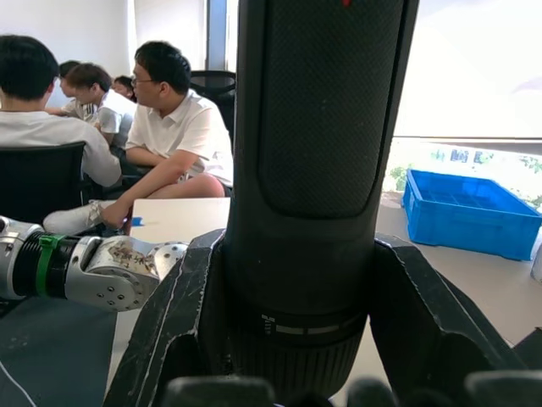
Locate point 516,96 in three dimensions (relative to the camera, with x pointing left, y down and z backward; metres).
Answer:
(-0.628, -0.274, -0.845)

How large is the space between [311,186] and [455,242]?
2.000 ft

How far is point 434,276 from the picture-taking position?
0.220 feet

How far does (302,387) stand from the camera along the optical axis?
0.277ft

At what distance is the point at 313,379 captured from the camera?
0.084m

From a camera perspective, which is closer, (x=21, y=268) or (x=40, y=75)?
(x=21, y=268)

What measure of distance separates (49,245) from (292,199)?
0.972 feet

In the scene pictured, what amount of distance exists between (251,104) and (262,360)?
6.2cm

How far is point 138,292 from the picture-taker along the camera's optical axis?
0.282 m

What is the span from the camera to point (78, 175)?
1.180m

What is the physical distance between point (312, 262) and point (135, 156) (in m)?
1.483

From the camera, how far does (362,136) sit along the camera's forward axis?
0.062m

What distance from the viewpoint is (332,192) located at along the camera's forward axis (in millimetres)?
65

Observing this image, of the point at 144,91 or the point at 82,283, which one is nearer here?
the point at 82,283

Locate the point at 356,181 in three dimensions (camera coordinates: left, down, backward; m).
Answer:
(-0.016, -0.004, -0.065)

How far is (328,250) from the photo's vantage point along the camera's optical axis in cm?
7.0

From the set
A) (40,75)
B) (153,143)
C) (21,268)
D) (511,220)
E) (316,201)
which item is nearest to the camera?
(316,201)

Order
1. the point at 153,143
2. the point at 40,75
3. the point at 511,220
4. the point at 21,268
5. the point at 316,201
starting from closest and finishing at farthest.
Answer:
the point at 316,201
the point at 21,268
the point at 511,220
the point at 40,75
the point at 153,143

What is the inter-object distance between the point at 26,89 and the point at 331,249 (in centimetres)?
128.3

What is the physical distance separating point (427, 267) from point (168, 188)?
3.870ft

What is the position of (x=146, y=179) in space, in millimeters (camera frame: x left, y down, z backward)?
(449, -83, -1183)

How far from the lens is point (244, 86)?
0.062 metres

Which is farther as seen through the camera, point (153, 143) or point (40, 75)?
point (153, 143)
